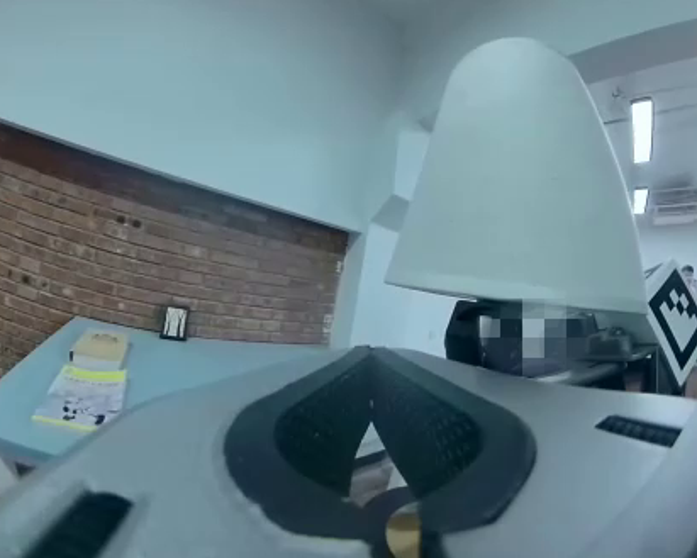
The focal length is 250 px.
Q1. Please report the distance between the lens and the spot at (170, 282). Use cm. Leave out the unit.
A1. 104.6

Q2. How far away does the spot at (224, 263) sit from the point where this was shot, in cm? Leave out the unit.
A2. 116.9

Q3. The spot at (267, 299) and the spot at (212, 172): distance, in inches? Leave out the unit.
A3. 26.2

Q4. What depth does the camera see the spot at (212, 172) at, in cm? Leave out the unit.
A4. 95.9

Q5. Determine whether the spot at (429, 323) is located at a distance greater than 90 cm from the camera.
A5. yes

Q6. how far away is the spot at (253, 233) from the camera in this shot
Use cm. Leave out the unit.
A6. 122.7

